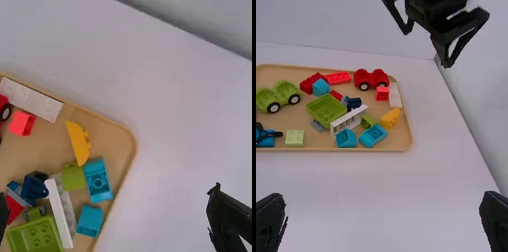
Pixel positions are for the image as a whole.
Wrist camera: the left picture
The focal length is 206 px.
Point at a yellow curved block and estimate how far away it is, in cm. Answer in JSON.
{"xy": [78, 142], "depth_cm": 28.5}
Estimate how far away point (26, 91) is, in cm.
30.2
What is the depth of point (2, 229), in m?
0.090
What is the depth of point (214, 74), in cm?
32.2
